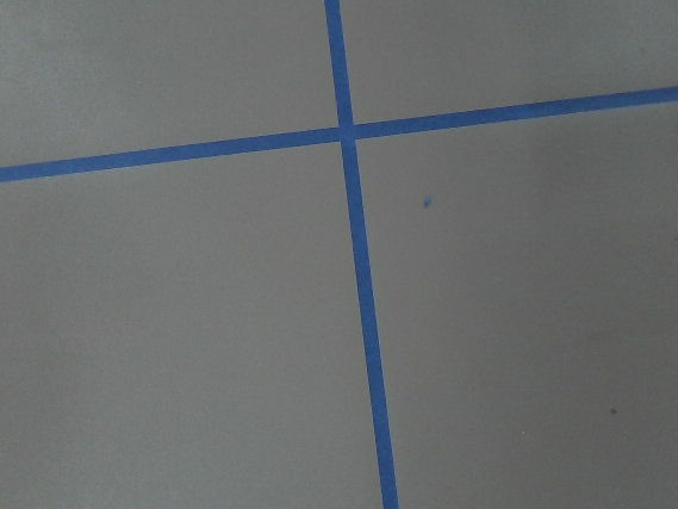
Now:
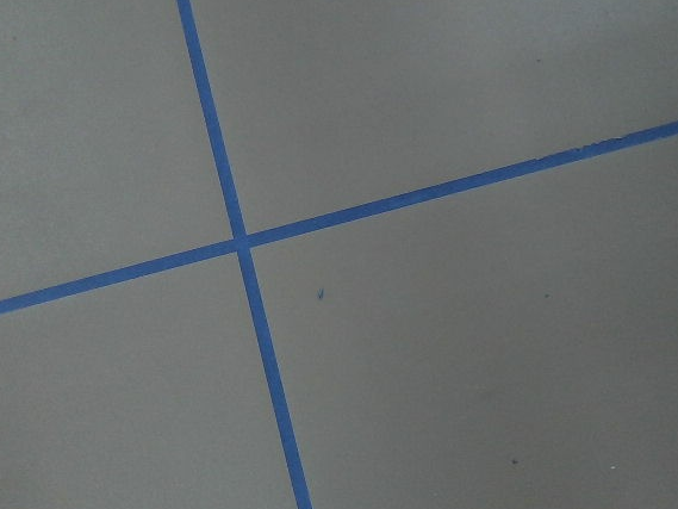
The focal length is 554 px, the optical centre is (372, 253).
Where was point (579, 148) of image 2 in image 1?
out of view
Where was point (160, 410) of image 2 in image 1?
[237, 300]
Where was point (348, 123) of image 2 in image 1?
[482, 15]
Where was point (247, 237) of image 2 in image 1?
[353, 127]
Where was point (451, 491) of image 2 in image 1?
[539, 431]
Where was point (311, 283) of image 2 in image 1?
[418, 187]
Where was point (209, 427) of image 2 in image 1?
[287, 325]
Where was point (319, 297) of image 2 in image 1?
[425, 204]
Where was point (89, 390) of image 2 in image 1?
[164, 268]
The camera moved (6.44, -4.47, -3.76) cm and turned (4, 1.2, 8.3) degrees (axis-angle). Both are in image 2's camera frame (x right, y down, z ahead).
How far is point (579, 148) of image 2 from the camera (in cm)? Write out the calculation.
Match in image 1: out of view, so can't triangulate
Depth by eye: about 42.8 cm
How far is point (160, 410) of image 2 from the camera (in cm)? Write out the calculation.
Match in image 1: (237, 300)
Lens distortion: small
With the camera's turn undone = (237, 300) rotated by (-4, -1.2, -8.3) degrees = (234, 360)
Shift in x = 234 - 160 = 74 px
Pixels from centre = 234 - 372 = -138 px
Depth = (focal length * move right - pixels from centre * move ahead) / shift = (554 * 6.44 - (-138) * (-3.76)) / 74 = (3567.76 - 518.88) / 74 = 3048.88 / 74 = 41.2 cm
